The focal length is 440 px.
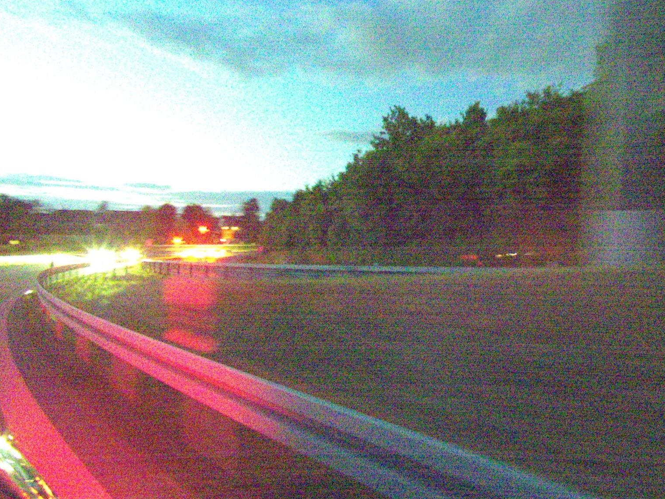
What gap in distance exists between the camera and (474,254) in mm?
26134

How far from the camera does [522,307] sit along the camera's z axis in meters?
4.67

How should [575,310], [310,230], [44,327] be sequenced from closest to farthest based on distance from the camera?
[575,310] → [44,327] → [310,230]

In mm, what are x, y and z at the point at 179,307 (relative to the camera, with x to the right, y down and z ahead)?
(-3176, 1174, 9301)

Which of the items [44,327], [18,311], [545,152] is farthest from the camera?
[545,152]

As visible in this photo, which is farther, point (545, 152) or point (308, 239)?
point (308, 239)

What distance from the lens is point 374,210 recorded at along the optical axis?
3389 cm

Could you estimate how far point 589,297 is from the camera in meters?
4.39

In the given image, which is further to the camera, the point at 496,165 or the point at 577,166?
the point at 496,165

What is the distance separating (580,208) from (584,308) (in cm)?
2477

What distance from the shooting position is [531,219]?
25757mm

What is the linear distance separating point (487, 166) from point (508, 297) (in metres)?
30.7

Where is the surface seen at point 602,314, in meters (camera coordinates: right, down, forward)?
(2.61, 0.61, 4.04)

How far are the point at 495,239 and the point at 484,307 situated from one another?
76.8ft

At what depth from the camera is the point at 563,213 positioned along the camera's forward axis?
1015 inches

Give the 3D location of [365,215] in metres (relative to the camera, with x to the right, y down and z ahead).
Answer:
(2.78, -2.70, 35.70)

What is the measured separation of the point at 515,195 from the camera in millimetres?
27773

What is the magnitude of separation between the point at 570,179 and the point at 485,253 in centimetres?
711

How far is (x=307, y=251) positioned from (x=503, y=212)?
29658 mm

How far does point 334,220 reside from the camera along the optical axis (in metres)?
47.3

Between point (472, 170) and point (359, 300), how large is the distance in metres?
31.2

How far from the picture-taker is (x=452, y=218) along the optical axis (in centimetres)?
2876

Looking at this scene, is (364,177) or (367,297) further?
(364,177)
